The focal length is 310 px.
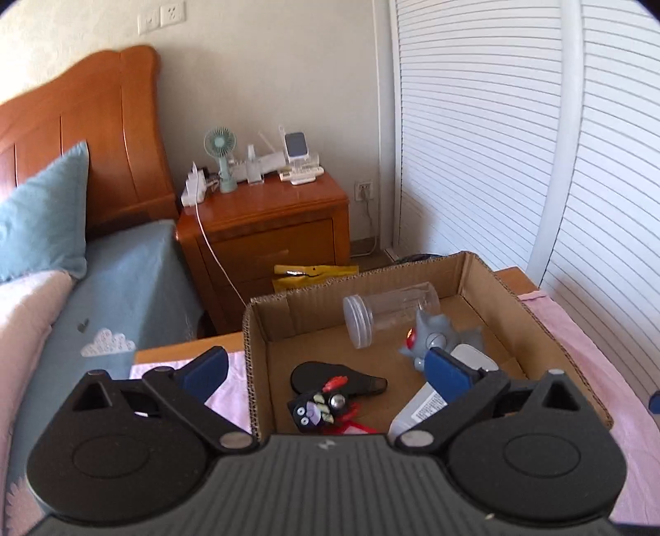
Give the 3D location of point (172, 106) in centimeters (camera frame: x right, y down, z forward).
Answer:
(-53.0, -58.8, 84.3)

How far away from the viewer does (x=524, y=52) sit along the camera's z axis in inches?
15.94

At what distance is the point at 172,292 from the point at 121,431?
0.716m

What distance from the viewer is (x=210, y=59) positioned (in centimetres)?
79.9

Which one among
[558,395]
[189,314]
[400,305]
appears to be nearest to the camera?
[558,395]

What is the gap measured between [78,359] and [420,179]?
1.137 meters

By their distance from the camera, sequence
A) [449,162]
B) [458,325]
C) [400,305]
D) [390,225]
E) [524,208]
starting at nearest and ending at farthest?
[400,305], [458,325], [524,208], [449,162], [390,225]

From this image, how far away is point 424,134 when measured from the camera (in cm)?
92.2

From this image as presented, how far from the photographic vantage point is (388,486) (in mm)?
46

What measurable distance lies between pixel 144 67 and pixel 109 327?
2.524ft

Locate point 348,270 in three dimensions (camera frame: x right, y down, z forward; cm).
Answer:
(6.3, -1.9, 88.6)

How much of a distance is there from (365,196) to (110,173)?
38.98 inches

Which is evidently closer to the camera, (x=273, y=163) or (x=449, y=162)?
(x=449, y=162)

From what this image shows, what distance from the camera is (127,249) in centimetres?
72.3

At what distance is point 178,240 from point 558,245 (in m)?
0.893

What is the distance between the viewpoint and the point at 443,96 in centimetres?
75.0

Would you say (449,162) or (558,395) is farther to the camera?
(449,162)

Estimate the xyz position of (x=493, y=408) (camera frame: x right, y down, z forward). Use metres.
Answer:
(0.048, 0.038, 0.074)

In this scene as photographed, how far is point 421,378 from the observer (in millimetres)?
268

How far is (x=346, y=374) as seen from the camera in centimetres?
26.8

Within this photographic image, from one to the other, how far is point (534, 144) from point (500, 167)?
5.53 inches

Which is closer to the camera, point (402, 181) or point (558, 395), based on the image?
point (558, 395)

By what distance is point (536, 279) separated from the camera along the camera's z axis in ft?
1.844
